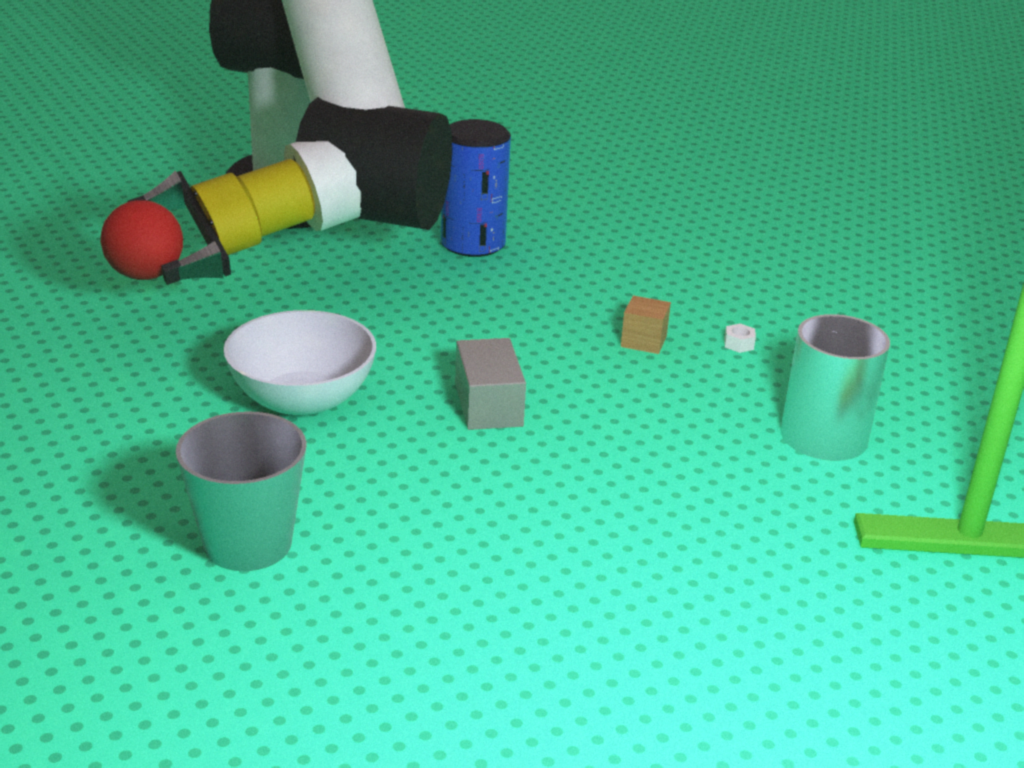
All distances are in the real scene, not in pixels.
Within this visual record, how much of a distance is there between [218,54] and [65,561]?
1.960 ft

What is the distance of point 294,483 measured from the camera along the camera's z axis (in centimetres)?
91.6

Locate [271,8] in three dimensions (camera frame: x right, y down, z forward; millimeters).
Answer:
(-228, -356, 1303)

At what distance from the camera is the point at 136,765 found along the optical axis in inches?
30.96

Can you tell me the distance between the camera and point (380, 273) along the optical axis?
4.345ft

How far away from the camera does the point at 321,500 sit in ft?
3.31

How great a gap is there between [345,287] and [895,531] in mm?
566

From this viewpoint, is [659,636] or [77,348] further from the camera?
[77,348]

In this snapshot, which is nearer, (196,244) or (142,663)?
(142,663)

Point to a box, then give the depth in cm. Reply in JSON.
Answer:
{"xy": [490, 383], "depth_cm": 108.0}

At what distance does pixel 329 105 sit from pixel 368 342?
230 mm

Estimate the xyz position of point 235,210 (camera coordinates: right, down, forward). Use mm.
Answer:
(-233, -146, 1158)

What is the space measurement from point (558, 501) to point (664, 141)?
75.2 centimetres

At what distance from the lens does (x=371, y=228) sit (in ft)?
4.62

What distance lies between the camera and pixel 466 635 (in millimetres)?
892

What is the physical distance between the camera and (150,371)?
1.15 metres

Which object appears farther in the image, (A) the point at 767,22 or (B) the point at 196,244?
(A) the point at 767,22

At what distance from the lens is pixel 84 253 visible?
1.33m

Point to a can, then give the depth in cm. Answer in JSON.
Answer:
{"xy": [477, 189], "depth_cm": 132.2}
